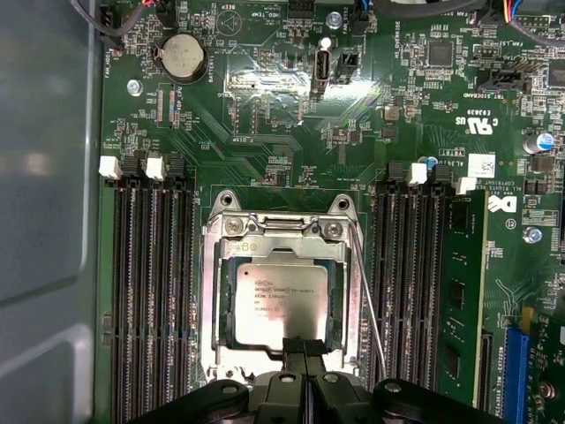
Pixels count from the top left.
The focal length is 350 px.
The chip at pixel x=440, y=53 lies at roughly 167 mm from the camera.
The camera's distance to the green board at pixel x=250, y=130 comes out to 168 mm.
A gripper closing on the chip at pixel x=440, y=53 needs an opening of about 11 mm.
